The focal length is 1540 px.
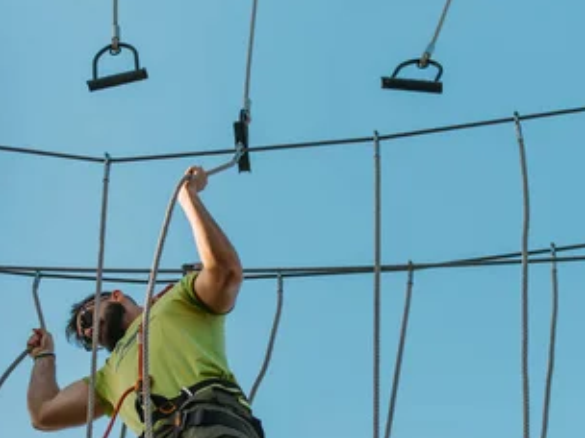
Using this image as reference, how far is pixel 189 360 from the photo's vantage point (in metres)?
3.77

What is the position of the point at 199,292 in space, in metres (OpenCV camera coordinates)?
(-0.23, 0.19, 3.88)

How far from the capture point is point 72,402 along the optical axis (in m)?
4.18

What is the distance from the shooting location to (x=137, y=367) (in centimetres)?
387

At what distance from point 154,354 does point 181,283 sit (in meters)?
0.22

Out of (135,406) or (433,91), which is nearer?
(135,406)

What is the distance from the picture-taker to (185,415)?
143 inches

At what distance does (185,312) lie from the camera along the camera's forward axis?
391 cm

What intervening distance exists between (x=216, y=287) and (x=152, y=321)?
22cm

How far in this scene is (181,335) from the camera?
3.84 m

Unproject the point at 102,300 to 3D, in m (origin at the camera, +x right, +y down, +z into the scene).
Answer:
(-0.53, 0.23, 4.32)

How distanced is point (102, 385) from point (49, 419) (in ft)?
0.73

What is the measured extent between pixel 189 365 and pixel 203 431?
0.25 metres

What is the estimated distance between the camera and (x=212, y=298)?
386 centimetres

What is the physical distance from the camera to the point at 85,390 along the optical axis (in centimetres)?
420

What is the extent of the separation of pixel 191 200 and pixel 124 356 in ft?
1.74

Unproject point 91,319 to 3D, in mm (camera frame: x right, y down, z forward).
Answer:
(-564, 284, 4337)

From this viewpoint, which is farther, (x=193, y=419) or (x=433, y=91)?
(x=433, y=91)

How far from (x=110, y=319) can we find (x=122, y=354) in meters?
0.22

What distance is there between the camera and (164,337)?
386 cm
